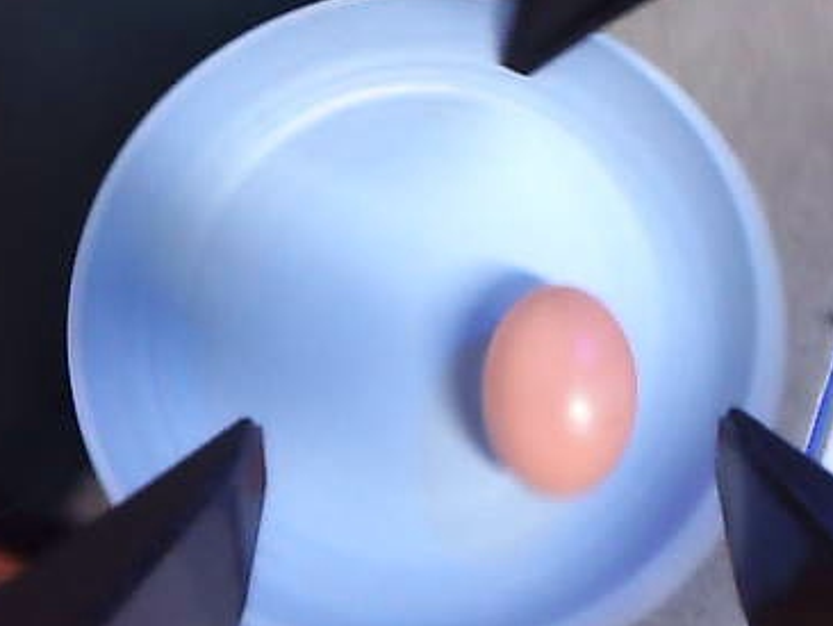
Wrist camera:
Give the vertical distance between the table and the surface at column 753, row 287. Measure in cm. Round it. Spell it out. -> six centimetres
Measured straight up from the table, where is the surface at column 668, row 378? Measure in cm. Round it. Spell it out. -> four centimetres
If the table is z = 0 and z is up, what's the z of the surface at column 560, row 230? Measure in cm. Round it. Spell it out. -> four centimetres
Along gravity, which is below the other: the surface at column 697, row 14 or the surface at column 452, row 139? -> the surface at column 697, row 14
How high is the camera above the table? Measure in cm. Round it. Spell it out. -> thirty-seven centimetres
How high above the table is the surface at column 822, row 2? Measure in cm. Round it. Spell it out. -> zero centimetres
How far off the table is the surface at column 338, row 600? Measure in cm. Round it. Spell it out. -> five centimetres
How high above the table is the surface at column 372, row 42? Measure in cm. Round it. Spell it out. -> five centimetres
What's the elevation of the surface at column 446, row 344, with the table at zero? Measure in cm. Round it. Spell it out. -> four centimetres
